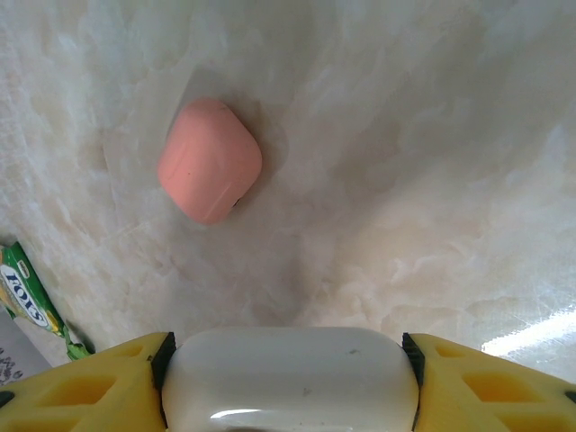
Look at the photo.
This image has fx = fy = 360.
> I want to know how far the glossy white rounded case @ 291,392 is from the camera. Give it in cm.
7.2 cm
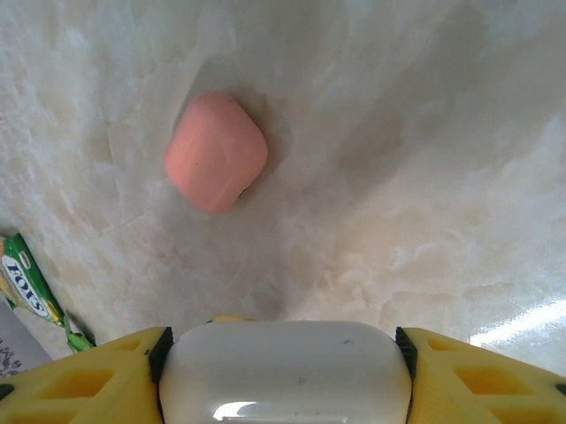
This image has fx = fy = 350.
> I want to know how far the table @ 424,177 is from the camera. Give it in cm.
12.9 cm
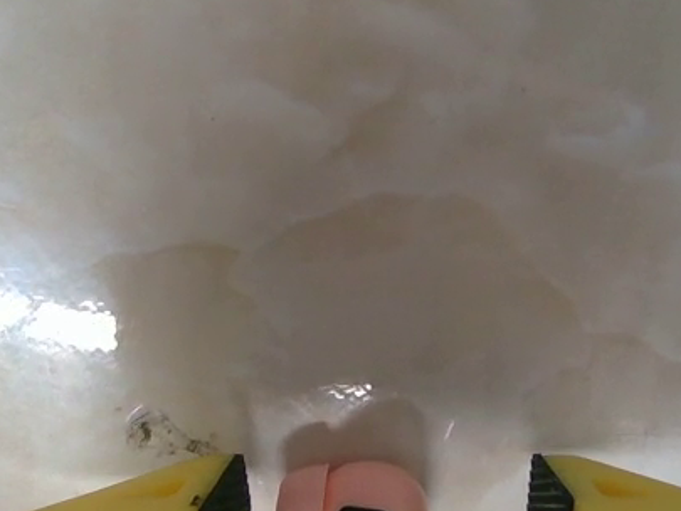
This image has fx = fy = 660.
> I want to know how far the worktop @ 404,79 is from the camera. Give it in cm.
7.9 cm
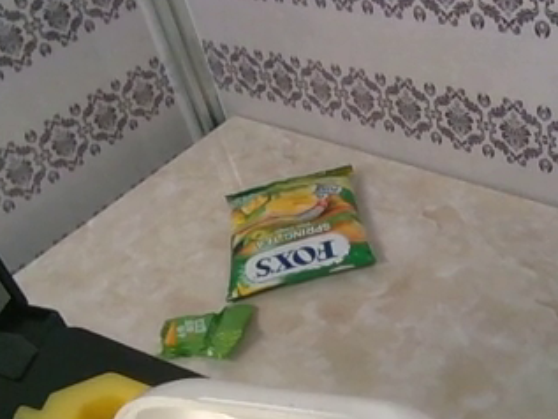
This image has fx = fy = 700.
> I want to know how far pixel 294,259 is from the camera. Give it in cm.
63.3 cm
